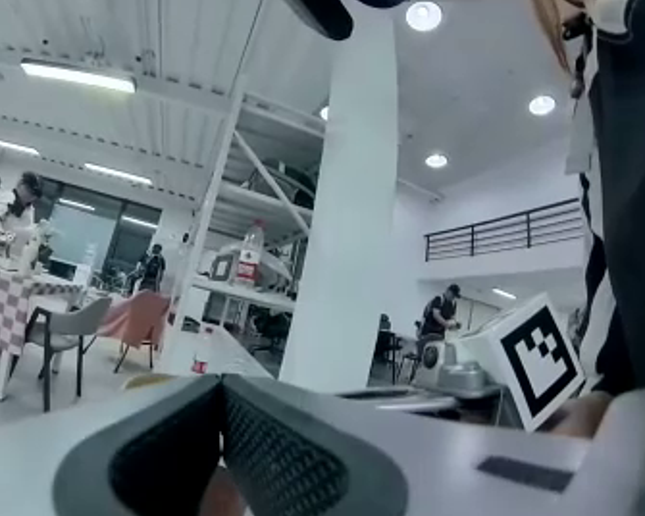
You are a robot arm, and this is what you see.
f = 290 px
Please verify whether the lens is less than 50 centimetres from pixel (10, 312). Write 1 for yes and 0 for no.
0

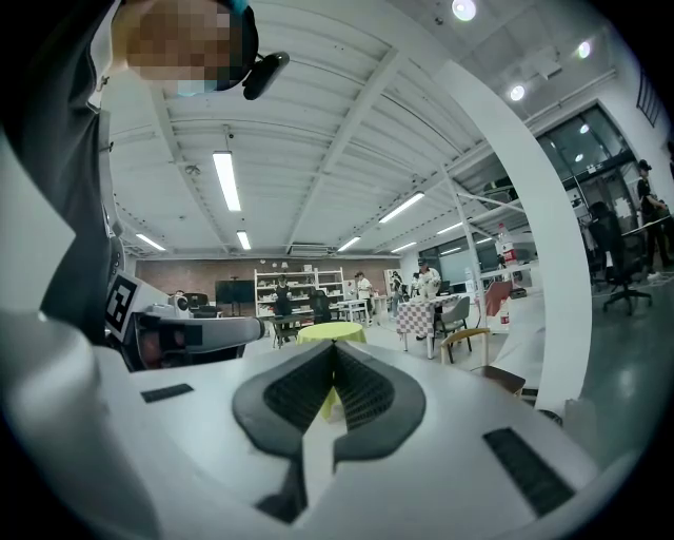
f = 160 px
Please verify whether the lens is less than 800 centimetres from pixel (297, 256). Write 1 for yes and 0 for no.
1

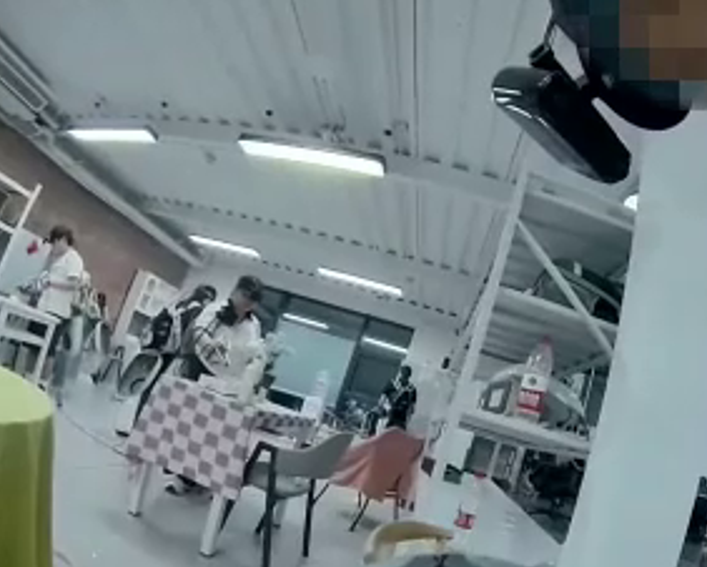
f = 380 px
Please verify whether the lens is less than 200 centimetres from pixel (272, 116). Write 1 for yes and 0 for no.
0

